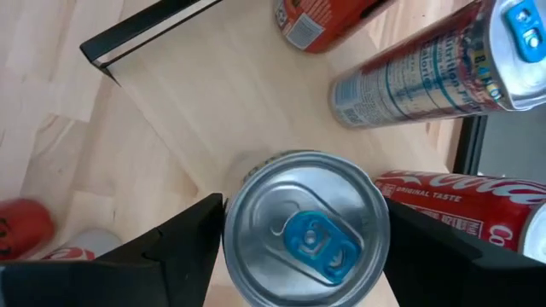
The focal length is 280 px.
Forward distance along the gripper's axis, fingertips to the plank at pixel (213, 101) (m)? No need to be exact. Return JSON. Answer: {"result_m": 0.12}
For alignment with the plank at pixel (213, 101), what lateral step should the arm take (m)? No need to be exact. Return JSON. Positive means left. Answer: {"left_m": 0.05}
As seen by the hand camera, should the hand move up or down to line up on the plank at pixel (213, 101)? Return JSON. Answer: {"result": "up"}
